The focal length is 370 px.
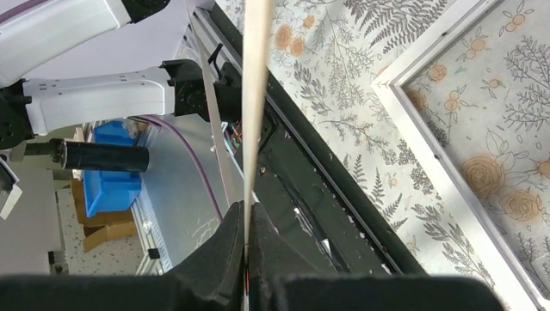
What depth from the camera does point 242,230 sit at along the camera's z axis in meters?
0.108

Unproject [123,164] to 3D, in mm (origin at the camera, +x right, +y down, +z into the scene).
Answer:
(-393, 23, 938)

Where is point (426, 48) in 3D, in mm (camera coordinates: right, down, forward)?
(153, -109, 390)

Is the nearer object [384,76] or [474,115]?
[474,115]

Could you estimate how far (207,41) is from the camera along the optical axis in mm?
780

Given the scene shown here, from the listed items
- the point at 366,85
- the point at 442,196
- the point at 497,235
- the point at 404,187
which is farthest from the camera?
the point at 366,85

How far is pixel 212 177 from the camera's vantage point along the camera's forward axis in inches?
28.57

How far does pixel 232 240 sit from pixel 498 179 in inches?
13.21

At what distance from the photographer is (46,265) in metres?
2.103

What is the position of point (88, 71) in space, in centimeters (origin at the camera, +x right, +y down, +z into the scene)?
(-41.8, -18.8, 80.6)

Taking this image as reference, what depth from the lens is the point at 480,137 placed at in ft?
1.209

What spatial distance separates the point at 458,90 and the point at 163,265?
0.741 m

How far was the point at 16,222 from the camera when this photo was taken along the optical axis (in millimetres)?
2174

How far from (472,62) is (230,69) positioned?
0.422 metres

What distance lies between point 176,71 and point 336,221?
0.319 m

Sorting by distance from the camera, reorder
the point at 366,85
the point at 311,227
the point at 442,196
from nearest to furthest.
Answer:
the point at 442,196 < the point at 366,85 < the point at 311,227

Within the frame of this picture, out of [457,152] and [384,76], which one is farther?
[384,76]

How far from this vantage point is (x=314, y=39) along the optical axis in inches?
21.43

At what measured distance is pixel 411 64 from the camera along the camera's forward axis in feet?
1.322

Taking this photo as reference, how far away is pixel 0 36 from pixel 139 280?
1.584 feet

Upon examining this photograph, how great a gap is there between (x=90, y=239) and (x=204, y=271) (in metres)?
2.450

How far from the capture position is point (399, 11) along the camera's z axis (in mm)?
444

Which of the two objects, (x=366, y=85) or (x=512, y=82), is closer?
(x=512, y=82)
